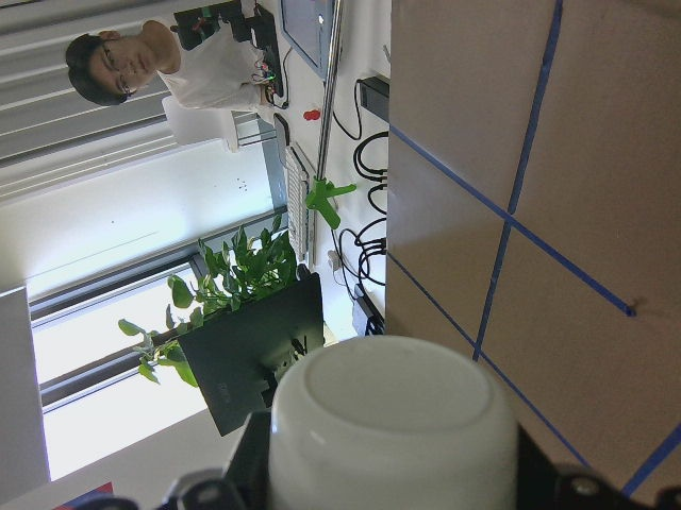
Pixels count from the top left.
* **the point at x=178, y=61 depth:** 143 centimeters.
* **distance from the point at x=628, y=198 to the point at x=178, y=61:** 135 centimeters.
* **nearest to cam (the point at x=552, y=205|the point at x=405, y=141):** The point at x=552, y=205.
